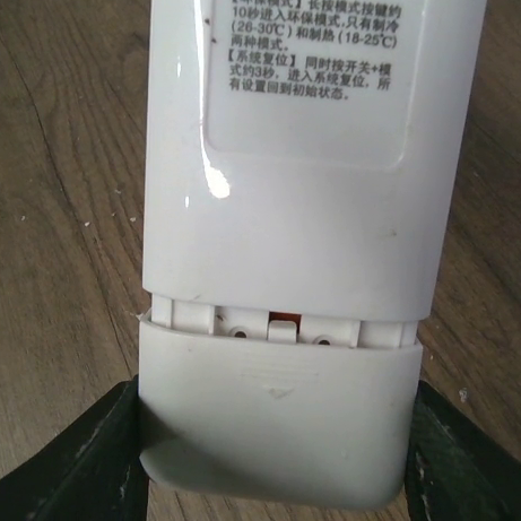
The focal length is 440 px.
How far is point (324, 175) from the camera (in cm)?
7.4
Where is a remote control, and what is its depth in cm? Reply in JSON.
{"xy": [288, 183], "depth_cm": 7.4}
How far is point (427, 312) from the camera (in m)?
0.083
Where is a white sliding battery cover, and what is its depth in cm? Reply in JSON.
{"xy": [278, 431], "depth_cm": 8.1}
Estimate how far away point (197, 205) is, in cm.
7.5
